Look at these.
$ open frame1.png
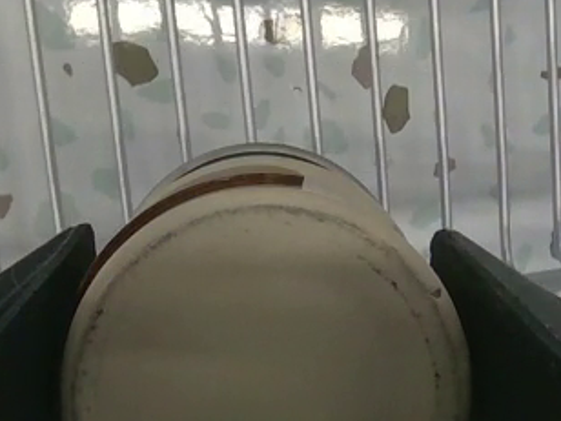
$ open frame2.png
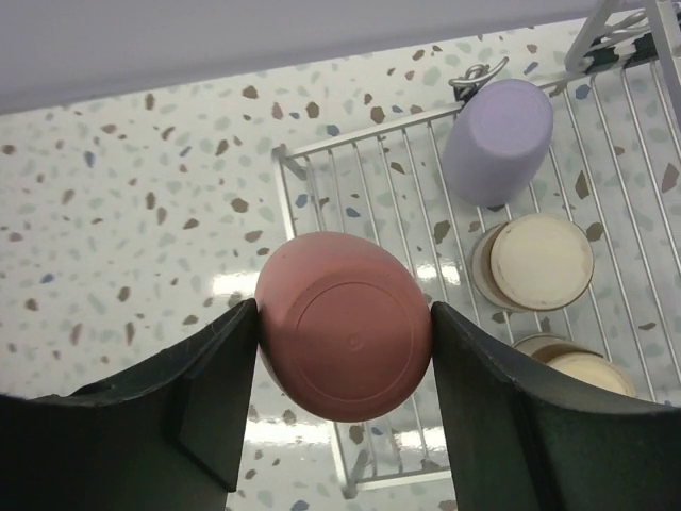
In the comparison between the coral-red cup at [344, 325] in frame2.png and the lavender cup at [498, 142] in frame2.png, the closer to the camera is the coral-red cup.
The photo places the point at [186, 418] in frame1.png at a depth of 11 cm.
